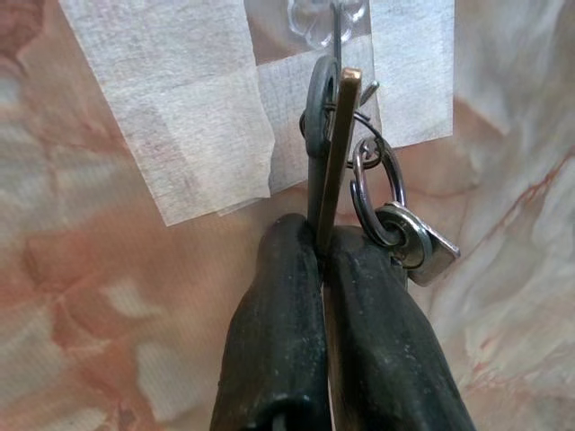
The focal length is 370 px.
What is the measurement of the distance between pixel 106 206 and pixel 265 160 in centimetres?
4.4

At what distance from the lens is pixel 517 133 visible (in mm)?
159

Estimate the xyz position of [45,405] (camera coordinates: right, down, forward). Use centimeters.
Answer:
(-7.2, 5.6, 10.8)

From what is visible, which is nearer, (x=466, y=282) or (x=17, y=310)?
(x=17, y=310)

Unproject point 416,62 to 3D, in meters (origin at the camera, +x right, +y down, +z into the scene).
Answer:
(0.041, -0.049, 0.116)

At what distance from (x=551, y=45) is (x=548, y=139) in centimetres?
4.7

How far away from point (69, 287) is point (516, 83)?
0.566ft

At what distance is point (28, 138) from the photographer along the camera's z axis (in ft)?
0.260

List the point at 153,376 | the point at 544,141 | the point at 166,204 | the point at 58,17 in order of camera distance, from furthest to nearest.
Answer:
the point at 544,141, the point at 153,376, the point at 166,204, the point at 58,17

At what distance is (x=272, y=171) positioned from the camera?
108mm

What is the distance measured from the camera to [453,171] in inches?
5.77

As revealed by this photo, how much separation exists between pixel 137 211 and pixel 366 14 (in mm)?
83

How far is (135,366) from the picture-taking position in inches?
4.57

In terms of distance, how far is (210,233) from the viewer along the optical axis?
0.354 ft

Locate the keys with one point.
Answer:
[359, 192]

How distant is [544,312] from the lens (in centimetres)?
27.3

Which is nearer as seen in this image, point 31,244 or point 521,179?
point 31,244

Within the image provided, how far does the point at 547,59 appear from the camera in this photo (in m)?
0.148
